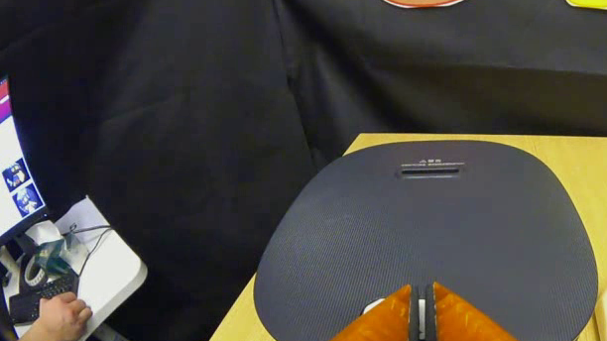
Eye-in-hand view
**Question:** How far back from the surface at [359, 230] is the surface at [359, 196] along the optical axis? Round it.
**Answer:** Approx. 0.03 meters

**Question:** How far back from the rice cooker at [428, 237] is the surface at [506, 158] along the optical axis? Round it.
**Answer:** Approx. 0.04 meters

**Question:** How far back from the surface at [508, 182] is the surface at [606, 137] along the optical axis? Round it.
**Answer:** Approx. 0.28 meters

**Question:** Compute the depth of the surface at [303, 32] in camera coordinates. Round it.
**Answer:** Approx. 0.77 meters

**Question:** Please determine how far apart the surface at [508, 182] and the rice cooker at [428, 237] are. Round it.
**Answer:** Approx. 0.08 meters

**Question:** What is the distance between the camera and the surface at [182, 72]? Round it.
**Answer:** Approx. 0.72 meters

**Question:** How far apart, point to point, are the surface at [182, 72] and the surface at [303, 32]? Round it.
**Answer:** Approx. 0.34 meters

**Question:** How far is the surface at [606, 137] from the surface at [359, 196]? Round it.
**Answer:** Approx. 0.69 meters

